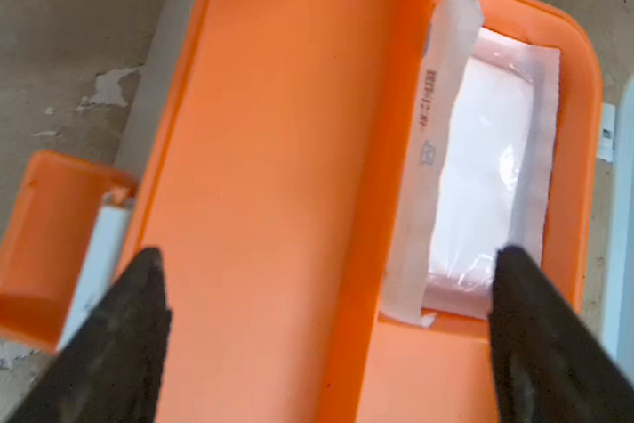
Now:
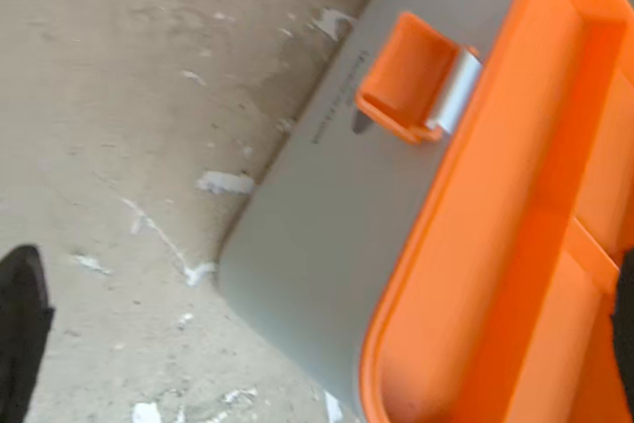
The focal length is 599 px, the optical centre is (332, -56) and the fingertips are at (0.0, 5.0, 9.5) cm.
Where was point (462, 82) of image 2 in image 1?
[100, 247]
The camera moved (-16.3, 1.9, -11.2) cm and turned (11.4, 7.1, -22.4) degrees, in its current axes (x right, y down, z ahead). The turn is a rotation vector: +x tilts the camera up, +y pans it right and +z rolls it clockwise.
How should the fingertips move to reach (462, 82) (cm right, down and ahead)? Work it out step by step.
Match in image 1: (100, 247)
Lens distortion: small
Without the rotation = (100, 247) rotated by (-11.4, -7.1, 22.4) degrees = (-170, 286)
Shift in x = -170 − 462 = -632 px
Pixels from centre = -170 − 332 = -502 px
Depth = (focal length × move right − pixels from centre × move ahead) / shift = (599 × (-16.3) − (-502) × (-11.2)) / (-632) = (-9763.7 − 5622.4) / (-632) = -15386.1 / (-632) = 24.3 cm
Right of the camera ≈ 5.3 cm
Down from the camera ≈ 5.3 cm
From the fingertips = (right, down, depth) − fingertips = (5.3, 5.3, 24.3) − (0.0, 5.0, 9.5) = (5.3, 0.3, 14.8) cm
Between the fingers? no
